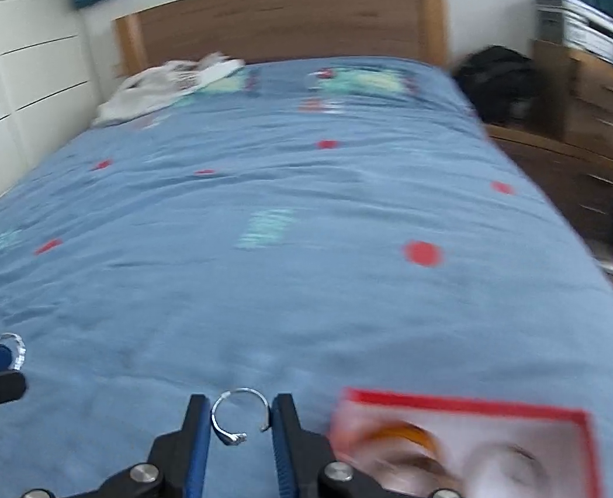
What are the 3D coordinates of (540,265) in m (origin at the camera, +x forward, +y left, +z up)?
(0.396, -0.307, -0.006)

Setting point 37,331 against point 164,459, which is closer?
point 164,459

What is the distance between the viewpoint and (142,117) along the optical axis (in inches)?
44.66

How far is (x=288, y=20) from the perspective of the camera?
1383 mm

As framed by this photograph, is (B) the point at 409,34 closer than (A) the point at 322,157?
No

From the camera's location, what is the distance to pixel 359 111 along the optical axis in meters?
0.948

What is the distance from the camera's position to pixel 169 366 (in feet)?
0.931

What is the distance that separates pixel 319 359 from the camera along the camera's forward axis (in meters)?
0.290

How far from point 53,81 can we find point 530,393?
6.599ft

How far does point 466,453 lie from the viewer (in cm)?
21.5

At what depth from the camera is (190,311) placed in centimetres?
33.9

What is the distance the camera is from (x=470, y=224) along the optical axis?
1.548 ft

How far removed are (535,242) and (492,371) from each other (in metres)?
0.268

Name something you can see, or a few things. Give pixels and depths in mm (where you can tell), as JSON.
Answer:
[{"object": "box", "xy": [468, 479], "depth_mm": 198}, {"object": "small open silver ring", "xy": [238, 420]}]

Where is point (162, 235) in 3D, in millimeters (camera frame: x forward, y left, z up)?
(461, 193, 22)

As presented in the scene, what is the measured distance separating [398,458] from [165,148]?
0.807 m

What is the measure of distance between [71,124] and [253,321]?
5.849 feet

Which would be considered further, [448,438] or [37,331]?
[37,331]
